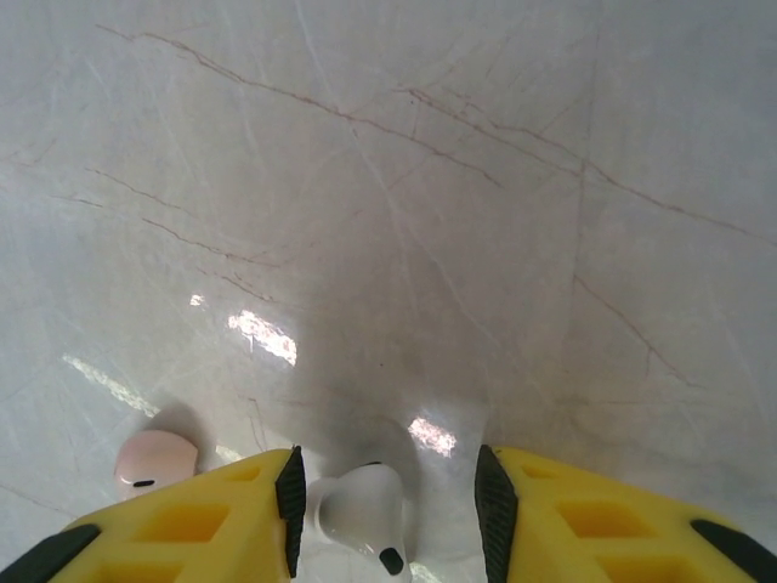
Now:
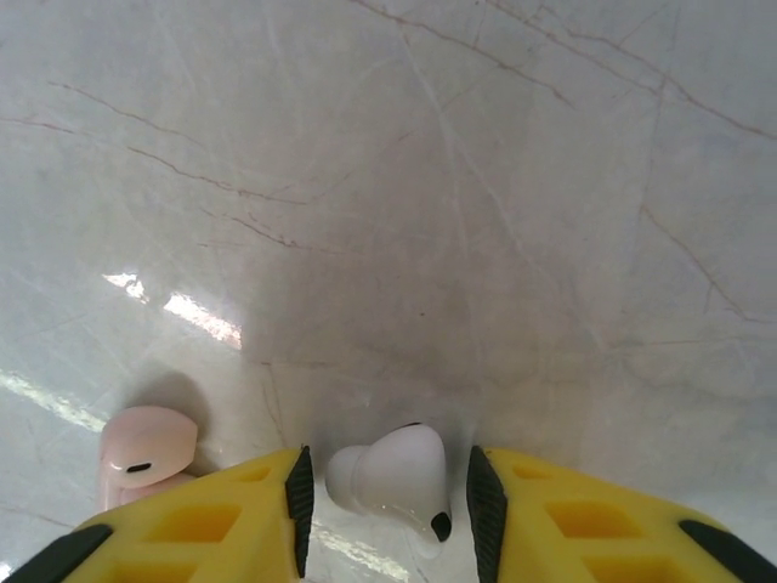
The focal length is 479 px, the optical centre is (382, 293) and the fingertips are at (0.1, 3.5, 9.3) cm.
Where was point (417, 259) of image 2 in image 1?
[374, 316]
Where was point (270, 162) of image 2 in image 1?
[250, 232]
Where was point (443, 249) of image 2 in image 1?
[397, 308]
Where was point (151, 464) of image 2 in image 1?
[154, 481]
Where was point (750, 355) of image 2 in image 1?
[697, 419]
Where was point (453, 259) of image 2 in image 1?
[405, 317]
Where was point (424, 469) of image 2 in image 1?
[382, 504]
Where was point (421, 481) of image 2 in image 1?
[379, 515]
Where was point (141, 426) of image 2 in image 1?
[149, 448]
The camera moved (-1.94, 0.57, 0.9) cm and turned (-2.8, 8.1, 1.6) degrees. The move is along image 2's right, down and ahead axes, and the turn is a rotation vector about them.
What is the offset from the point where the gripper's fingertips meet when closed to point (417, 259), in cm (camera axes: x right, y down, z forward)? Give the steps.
In image 1: (374, 316)
Lens distortion: small
Corrected for the turn = (374, 316) rotated by (2.8, -8.1, -1.6) degrees = (306, 294)
Shift in x = 306 - 417 = -111 px
Pixels from centre = 306 - 382 = -76 px
Depth = (focal length × move right - pixels from centre × move ahead) / shift = (479 × (-1.94) - (-76) × 0.9) / (-111) = (-929.26 - (-68.4)) / (-111) = -860.86 / (-111) = 7.8 cm
Right of the camera = (x - centre x) × depth / focal length = (417 - 382) × 7.8 / 479 = 0.6 cm
Down from the camera = (y - centre y) × depth / focal length = (259 - 293) × 7.8 / 479 = -0.6 cm
Offset = (right, down, depth) - fingertips = (0.6, -0.6, 7.8) - (0.1, 3.5, 9.3) = (0.5, -4.1, -1.5) cm
Between the fingers? no
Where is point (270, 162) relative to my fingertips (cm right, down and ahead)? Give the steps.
In image 1: (250, 232)
Lens distortion: small
Corrected for the turn = (250, 232) rotated by (2.8, -8.1, -1.6) degrees = (170, 209)
Shift in x = 170 - 270 = -100 px
Pixels from centre = 170 - 382 = -212 px
Depth = (focal length × move right - pixels from centre × move ahead) / shift = (479 × (-1.94) - (-212) × 0.9) / (-100) = (-929.26 - (-190.8)) / (-100) = -738.46 / (-100) = 7.4 cm
Right of the camera = (x - centre x) × depth / focal length = (270 - 382) × 7.4 / 479 = -1.7 cm
Down from the camera = (y - centre y) × depth / focal length = (162 - 293) × 7.4 / 479 = -2.0 cm
Offset = (right, down, depth) - fingertips = (-1.7, -2.0, 7.4) - (0.1, 3.5, 9.3) = (-1.8, -5.5, -1.9) cm
Between the fingers? no
